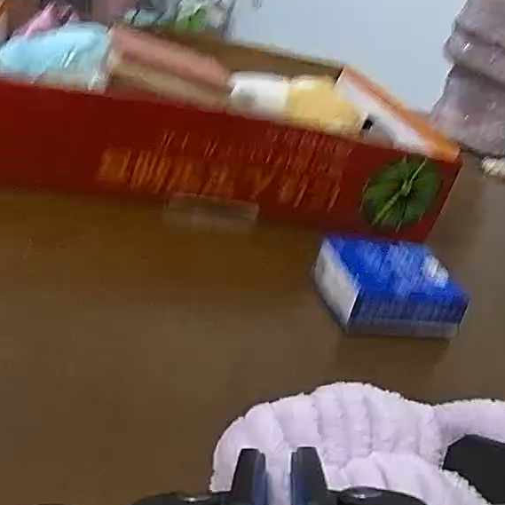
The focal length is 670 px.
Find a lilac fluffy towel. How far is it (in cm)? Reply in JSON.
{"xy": [379, 439], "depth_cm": 17.9}
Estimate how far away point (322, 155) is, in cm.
40.3
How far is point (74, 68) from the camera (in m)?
0.395
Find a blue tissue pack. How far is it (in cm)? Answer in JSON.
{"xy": [379, 288], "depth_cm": 34.0}
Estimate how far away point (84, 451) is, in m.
0.224
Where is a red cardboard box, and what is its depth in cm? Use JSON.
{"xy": [117, 139], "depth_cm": 35.8}
